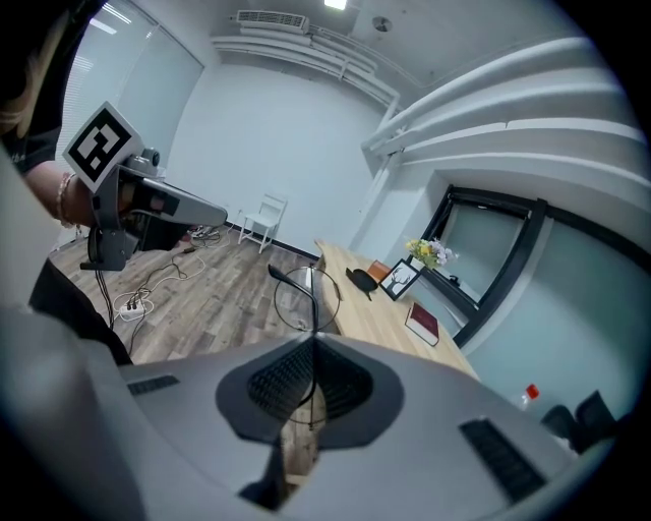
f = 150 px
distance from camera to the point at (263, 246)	218.0 centimeters.
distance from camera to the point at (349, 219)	239.2 centimeters.
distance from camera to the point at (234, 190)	209.9 centimeters.
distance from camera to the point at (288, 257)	235.9 centimeters.
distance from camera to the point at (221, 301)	113.2 centimeters.
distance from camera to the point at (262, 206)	223.2 centimeters.
